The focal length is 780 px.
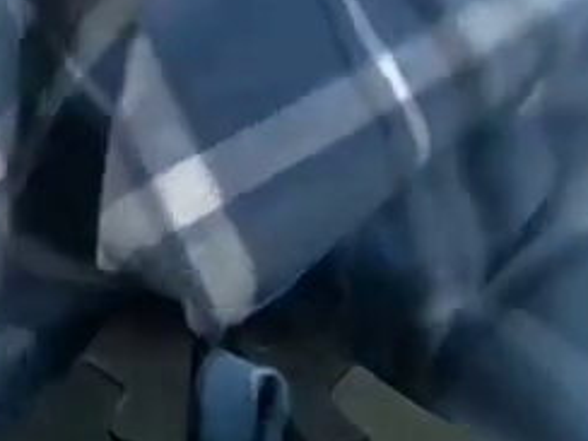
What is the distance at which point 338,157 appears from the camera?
0.099 meters

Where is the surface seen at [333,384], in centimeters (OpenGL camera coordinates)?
(0.3, -1.4, -7.0)

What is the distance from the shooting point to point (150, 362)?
7.1 centimetres

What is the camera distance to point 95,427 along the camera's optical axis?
5.9 cm

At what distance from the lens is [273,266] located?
94 mm

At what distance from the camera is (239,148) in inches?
3.66

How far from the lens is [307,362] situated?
74 millimetres

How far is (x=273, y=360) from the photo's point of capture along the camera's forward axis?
74 mm

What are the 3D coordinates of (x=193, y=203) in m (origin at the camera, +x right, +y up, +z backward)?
(-0.012, 0.002, -0.090)

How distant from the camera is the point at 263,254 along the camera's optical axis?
0.307ft

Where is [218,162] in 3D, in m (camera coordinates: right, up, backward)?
(-0.009, 0.007, -0.092)

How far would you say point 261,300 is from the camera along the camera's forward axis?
3.48 inches
